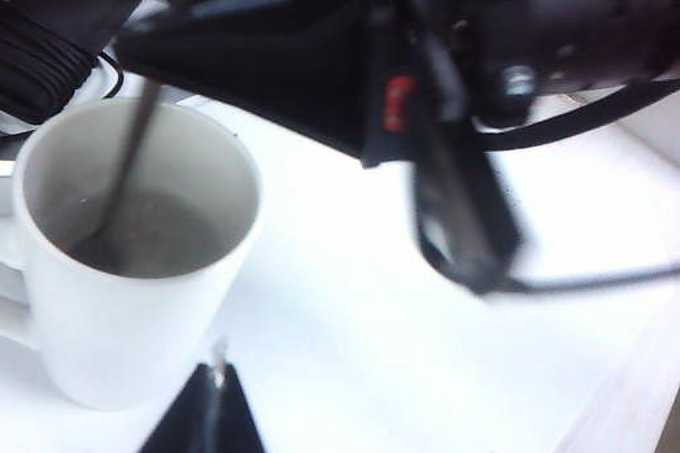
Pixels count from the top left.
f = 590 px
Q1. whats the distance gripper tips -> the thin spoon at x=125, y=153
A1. approx. 0.146 metres

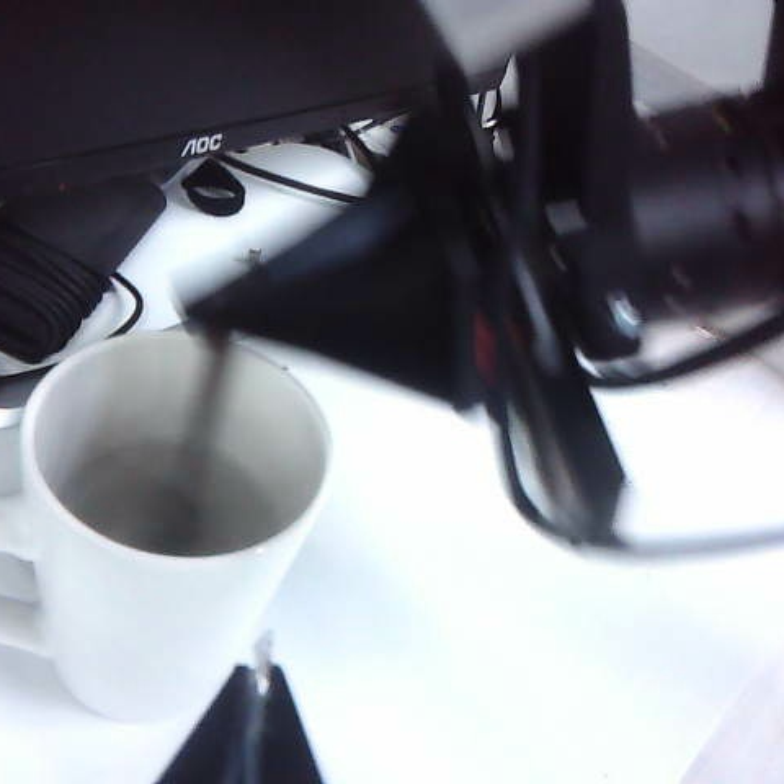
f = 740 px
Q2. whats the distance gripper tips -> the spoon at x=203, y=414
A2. approx. 0.151 metres

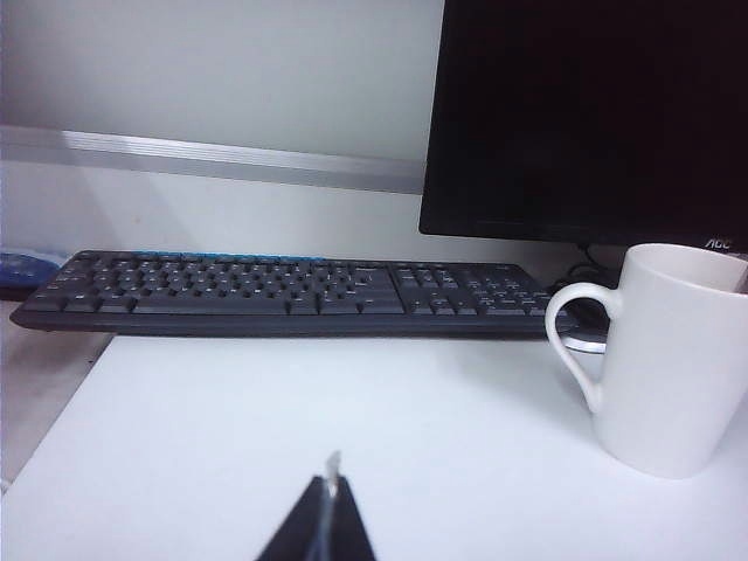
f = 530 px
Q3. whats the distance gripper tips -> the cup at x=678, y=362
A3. approx. 0.255 metres

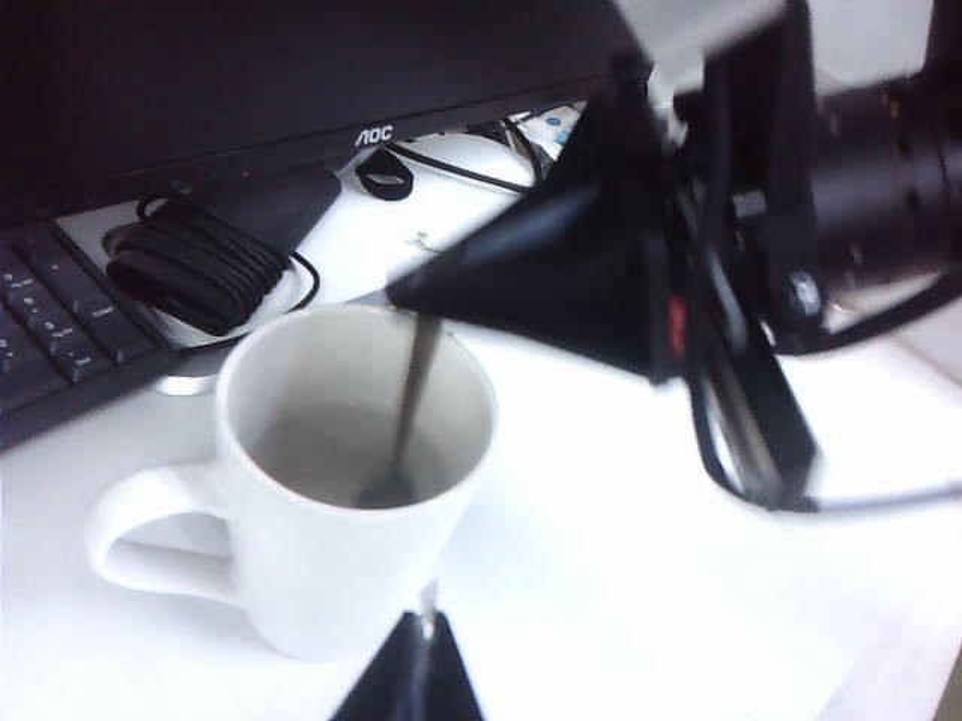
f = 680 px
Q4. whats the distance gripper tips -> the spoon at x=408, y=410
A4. approx. 0.149 metres

